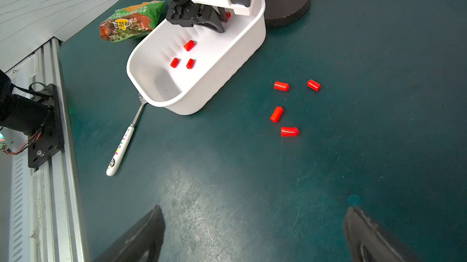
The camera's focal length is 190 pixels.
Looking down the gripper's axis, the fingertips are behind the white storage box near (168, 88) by 291 mm.
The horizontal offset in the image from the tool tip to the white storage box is 163 mm left.
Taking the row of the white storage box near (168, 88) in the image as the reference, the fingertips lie below it.
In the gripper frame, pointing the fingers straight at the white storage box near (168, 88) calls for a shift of 163 mm left and 37 mm down.
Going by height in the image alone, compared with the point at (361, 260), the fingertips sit higher.
